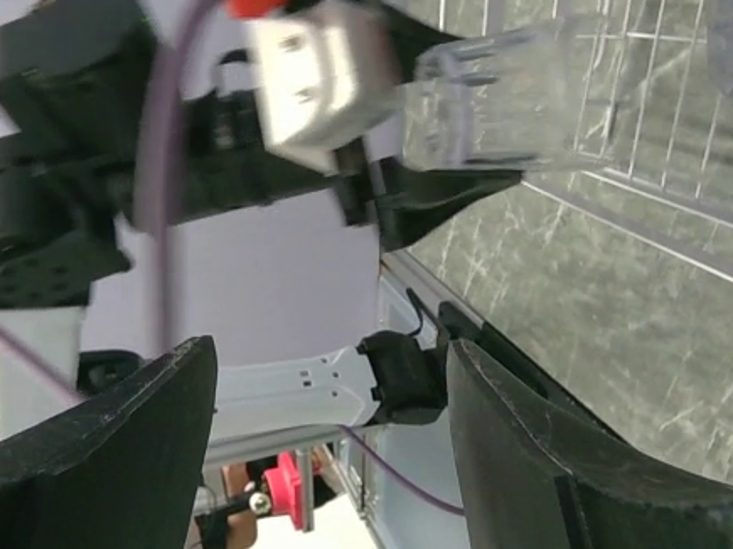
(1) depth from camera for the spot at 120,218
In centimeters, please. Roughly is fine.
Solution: approx. 33 centimeters
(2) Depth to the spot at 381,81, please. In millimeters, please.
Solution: approx. 237 millimeters
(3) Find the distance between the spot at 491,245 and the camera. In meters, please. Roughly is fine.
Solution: approx. 0.67 meters
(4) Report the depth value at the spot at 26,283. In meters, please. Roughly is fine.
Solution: approx. 0.32 meters
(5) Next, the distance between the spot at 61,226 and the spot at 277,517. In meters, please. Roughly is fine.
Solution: approx. 1.55 meters
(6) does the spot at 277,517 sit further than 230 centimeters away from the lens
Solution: no
